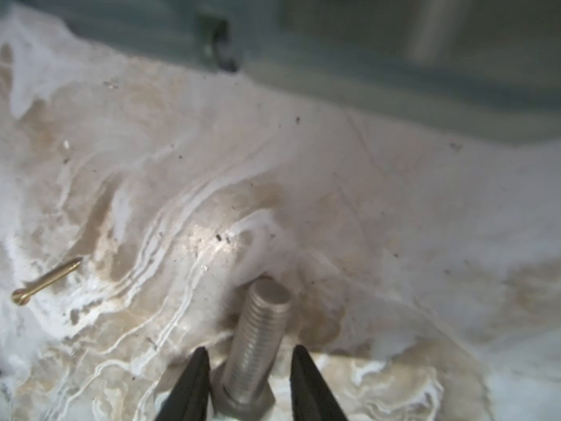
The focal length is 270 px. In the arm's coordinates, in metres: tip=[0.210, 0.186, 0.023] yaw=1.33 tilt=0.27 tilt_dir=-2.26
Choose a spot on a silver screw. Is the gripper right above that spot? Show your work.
Silver screw: at (257, 344)
Spot straight below the gripper: (248, 361)
Error right in the image ≈ 0.004 m
Error up in the image ≈ 0.013 m
Image right, in the arm's axes = (cos(yaw), sin(yaw)) = (cos(1.33), sin(1.33)) = (0.238, 0.971)
Image up, in the arm's axes = (-sin(yaw), cos(yaw)) = (-0.971, 0.238)
Move = error right * image right + error up * image up = 0.004 * (0.238, 0.971) + 0.013 * (-0.971, 0.238) = (-0.012, 0.007) m
Target = tip + move = (0.210, 0.186) + (-0.012, 0.007) = (0.198, 0.193) m
Distance to move = sqrt((-0.012)^2 + 0.007^2) = 0.014 m
Lined up (within 0.02 m)? 0.014 < 0.02, so yes
